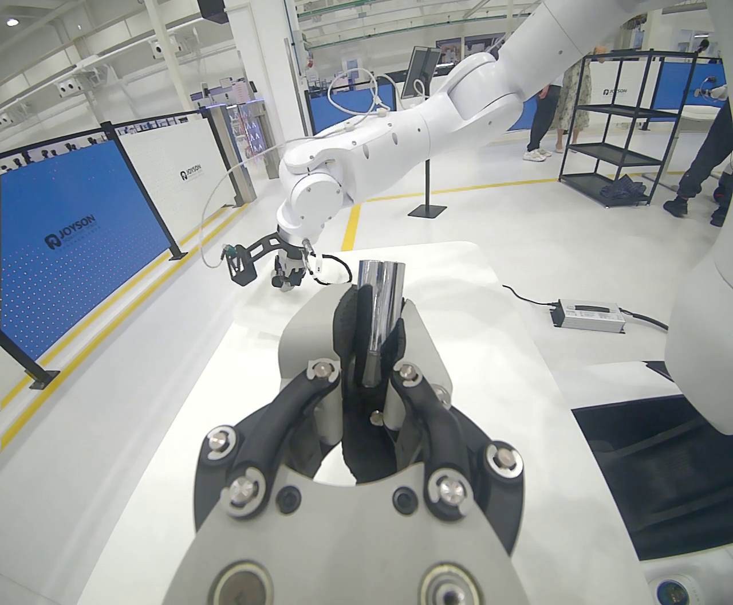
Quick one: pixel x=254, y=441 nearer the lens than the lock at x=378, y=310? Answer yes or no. yes
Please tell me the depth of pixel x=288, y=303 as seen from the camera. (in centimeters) Estimated at 61.4 centimeters.
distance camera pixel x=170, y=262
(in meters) Depth: 2.594 meters.
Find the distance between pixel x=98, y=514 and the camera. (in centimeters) It's about 88.4 centimeters away.
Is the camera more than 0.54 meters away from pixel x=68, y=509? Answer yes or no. yes
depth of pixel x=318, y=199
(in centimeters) 38.2 centimeters, roughly.
